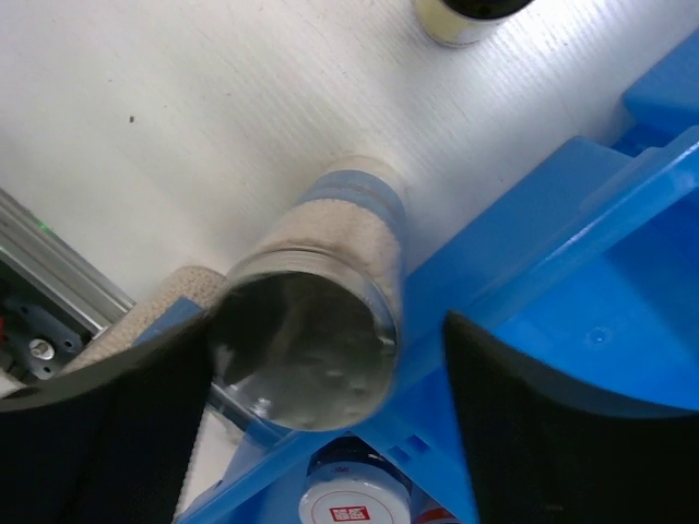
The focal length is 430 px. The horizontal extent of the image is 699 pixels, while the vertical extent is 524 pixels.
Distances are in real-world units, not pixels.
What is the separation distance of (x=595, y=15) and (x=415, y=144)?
0.331 feet

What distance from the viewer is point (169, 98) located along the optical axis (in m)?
0.24

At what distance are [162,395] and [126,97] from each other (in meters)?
0.21

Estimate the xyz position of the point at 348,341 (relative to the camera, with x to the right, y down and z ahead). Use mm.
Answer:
(0, 20, 118)

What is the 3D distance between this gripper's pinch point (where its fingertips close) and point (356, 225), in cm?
3.3

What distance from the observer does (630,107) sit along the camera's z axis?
0.20 m

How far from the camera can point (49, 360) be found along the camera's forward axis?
346 mm

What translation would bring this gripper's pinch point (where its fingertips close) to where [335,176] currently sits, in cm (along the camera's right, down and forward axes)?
(0.0, -6.0, 5.1)

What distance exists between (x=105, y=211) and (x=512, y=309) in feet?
0.87

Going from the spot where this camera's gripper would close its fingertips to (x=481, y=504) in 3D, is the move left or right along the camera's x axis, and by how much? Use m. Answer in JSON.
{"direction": "right", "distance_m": 0.039}

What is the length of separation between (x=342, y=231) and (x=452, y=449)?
115 millimetres

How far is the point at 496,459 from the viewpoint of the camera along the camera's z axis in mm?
93

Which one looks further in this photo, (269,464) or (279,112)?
(279,112)

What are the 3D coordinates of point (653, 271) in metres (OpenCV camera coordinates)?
(0.173, 0.002, 0.240)

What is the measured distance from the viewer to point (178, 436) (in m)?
0.11

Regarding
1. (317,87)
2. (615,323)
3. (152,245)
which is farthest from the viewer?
(152,245)

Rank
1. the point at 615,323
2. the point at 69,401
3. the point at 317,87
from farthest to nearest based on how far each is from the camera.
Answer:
the point at 615,323, the point at 317,87, the point at 69,401

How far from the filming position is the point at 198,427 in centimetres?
12.8

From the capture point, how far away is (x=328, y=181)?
19.4 cm

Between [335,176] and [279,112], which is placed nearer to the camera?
[335,176]

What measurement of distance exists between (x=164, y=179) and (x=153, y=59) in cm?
6.9

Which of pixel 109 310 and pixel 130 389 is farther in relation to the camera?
pixel 109 310

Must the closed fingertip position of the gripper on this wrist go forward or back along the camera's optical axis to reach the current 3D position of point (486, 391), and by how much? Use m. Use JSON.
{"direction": "back", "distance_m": 0.050}

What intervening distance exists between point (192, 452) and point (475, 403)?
0.267 ft

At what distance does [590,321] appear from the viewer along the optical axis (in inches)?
10.27

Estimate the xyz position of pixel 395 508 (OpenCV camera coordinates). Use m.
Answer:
(0.024, 0.124, 0.220)

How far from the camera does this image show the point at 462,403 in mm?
121
